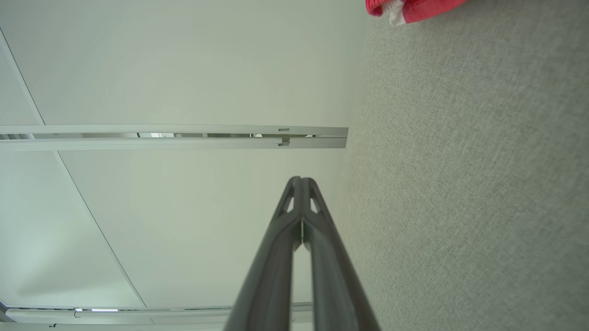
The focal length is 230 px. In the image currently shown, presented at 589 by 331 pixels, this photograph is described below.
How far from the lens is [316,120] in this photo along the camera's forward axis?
69.9 cm

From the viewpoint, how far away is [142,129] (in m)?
0.651

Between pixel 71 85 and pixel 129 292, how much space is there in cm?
85.2

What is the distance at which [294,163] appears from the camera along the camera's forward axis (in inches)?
30.24

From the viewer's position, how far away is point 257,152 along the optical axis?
72.5 cm

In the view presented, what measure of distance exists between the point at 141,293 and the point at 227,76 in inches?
38.68

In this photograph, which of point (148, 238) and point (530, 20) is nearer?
point (530, 20)

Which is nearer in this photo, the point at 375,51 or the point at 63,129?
the point at 375,51

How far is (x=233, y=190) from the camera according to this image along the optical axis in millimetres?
776

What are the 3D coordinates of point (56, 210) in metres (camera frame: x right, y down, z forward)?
(-0.817, 0.156, 0.743)

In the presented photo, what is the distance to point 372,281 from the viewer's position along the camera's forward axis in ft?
0.981

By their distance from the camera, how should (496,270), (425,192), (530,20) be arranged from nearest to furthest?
(530,20)
(496,270)
(425,192)

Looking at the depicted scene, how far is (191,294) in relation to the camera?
0.953 meters

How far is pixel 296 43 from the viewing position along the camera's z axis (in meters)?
0.592

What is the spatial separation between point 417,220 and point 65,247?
1.185 metres

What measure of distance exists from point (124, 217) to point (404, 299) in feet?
2.899

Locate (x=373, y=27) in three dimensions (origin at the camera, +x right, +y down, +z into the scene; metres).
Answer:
(0.108, -0.190, 0.312)

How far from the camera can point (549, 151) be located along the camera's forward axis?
104 mm

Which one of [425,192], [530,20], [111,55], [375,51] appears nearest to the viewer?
[530,20]

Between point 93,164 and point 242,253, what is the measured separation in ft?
1.905

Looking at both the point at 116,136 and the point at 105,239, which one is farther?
the point at 105,239

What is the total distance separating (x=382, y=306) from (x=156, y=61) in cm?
70.8

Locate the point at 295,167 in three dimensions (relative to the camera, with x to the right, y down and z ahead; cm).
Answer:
(0.2, 0.9, 77.5)
